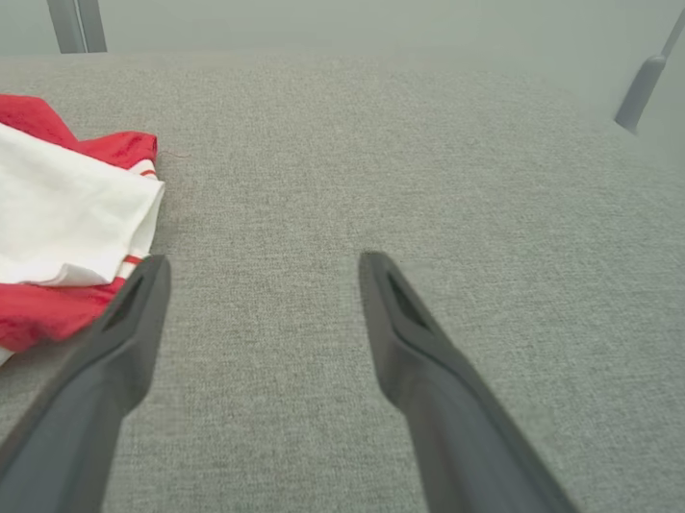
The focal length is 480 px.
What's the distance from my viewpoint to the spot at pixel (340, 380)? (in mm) 189mm
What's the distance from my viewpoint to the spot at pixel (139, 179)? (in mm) 196mm
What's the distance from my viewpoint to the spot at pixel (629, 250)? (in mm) 274mm
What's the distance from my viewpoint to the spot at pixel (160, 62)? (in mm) 381mm
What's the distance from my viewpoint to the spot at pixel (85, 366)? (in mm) 71mm
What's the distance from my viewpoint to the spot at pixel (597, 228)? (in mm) 282mm
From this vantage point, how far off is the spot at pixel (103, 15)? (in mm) 642mm
